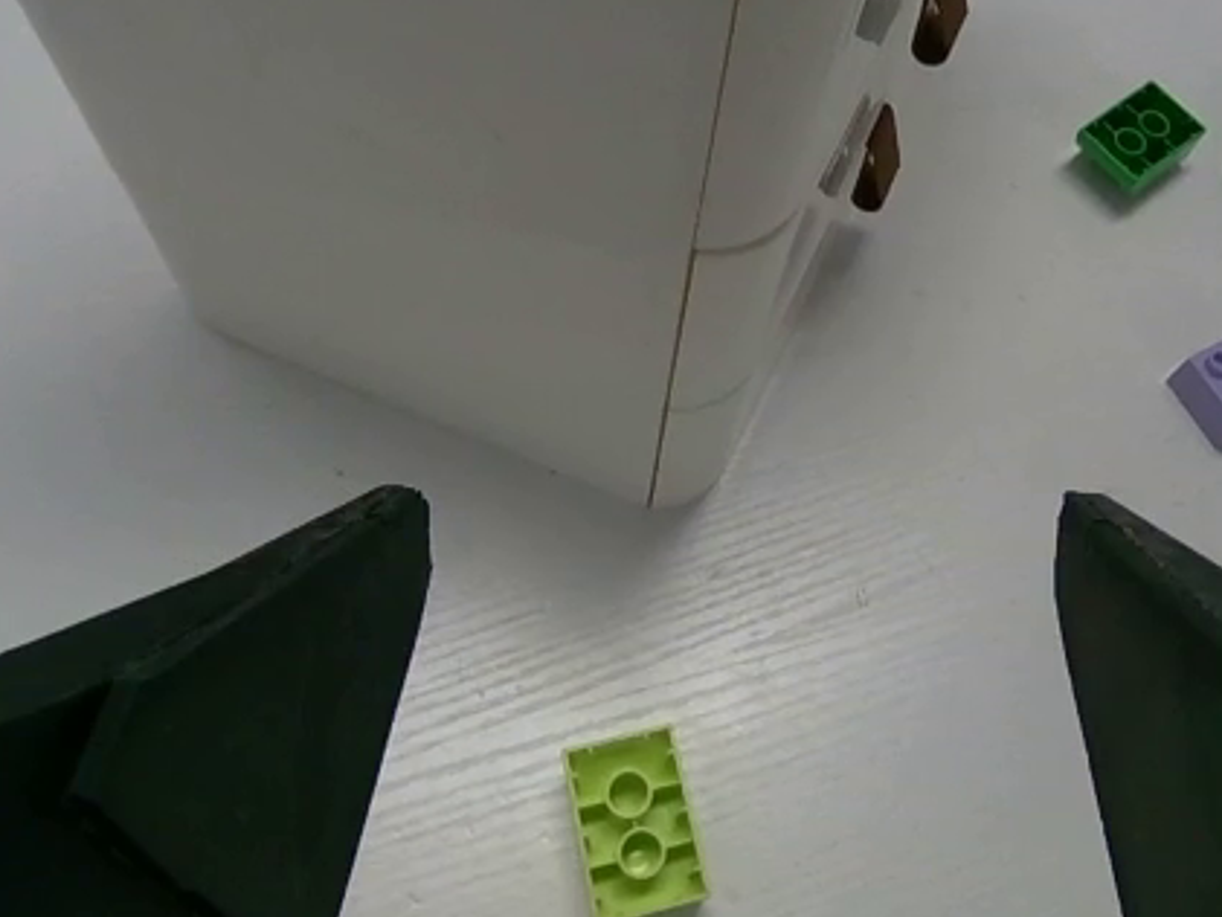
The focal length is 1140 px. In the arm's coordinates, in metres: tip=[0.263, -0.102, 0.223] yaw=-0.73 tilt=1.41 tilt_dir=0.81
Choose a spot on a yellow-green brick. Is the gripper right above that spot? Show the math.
Yellow-green brick: at (640, 834)
Where the gripper would land: (634, 792)
Gap right in the picture ~ 0.003 m
Gap up in the picture ~ -0.011 m
Picture right, in the arm's axes = (cos(yaw), sin(yaw)) = (cos(-0.73), sin(-0.73)) = (0.745, -0.667)
Picture up, in the arm's axes = (-sin(yaw), cos(yaw)) = (0.667, 0.745)
Move = gap right * picture right + gap up * picture up = 0.003 * (0.745, -0.667) + (-0.011) * (0.667, 0.745) = (-0.005, -0.010) m
New position = tip + move = (0.263, -0.102) + (-0.005, -0.010) = (0.258, -0.112) m
Length of the move = sqrt((-0.005)**2 + (-0.010)**2) = 0.011 m
Lined up (within 0.02 m)? 0.011 < 0.02, so yes
